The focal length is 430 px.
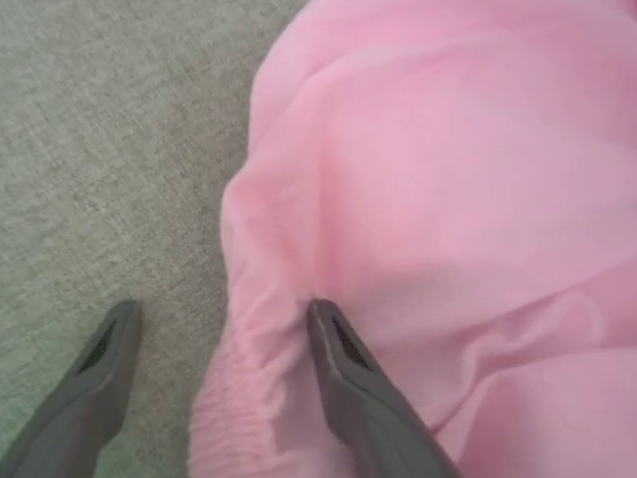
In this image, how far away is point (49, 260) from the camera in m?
0.087

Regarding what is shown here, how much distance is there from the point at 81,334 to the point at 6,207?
3.5 centimetres

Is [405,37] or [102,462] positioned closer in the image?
[102,462]

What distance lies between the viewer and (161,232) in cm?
9.7

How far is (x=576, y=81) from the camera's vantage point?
141 mm

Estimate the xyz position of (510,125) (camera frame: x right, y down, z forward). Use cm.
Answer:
(5.1, -3.0, 12.5)

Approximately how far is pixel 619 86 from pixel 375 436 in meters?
0.134

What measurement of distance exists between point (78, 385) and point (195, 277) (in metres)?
0.035

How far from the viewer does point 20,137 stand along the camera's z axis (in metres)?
0.094

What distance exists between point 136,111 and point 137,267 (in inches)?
1.67

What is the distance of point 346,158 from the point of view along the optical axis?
0.346ft

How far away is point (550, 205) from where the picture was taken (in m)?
0.117

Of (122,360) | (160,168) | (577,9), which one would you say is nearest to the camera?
(122,360)

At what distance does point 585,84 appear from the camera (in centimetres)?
14.1

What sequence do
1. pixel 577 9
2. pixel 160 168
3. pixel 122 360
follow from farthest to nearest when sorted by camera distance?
pixel 577 9, pixel 160 168, pixel 122 360

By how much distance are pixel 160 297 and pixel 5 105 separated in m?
0.064

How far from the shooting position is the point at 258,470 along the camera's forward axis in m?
0.081

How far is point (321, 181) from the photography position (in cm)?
10.3

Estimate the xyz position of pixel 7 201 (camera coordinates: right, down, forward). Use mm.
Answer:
(-72, -9, 88)

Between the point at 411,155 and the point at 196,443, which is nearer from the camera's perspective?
the point at 196,443

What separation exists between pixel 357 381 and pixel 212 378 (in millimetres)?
32

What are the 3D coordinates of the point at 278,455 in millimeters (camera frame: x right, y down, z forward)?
(-8, 42, 82)

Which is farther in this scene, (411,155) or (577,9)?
(577,9)
